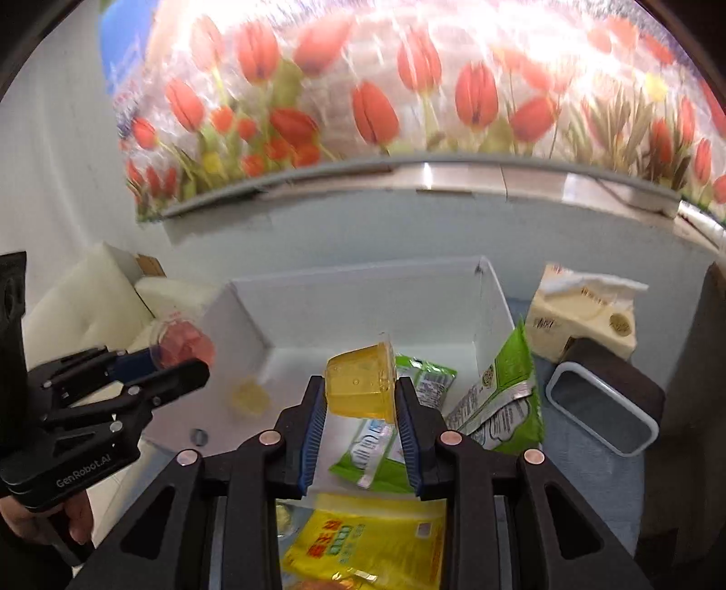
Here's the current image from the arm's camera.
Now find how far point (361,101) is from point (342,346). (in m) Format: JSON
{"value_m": 0.336}

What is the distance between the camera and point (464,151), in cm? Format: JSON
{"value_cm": 31.7}

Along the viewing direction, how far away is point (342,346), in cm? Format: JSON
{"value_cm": 34.9}

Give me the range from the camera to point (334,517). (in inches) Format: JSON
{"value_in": 7.7}

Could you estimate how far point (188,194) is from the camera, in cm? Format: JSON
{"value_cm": 49.8}

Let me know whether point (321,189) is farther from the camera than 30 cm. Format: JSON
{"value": true}

